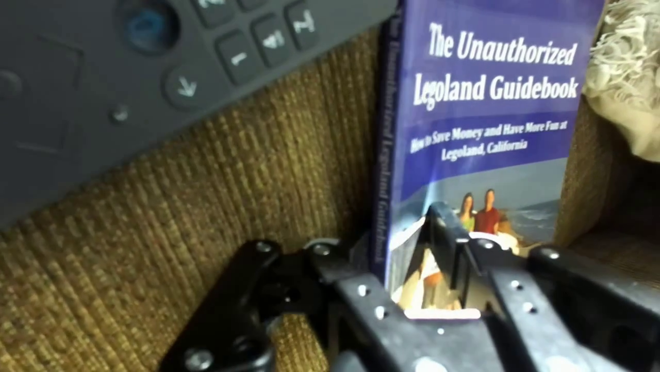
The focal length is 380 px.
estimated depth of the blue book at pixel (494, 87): 179 millimetres
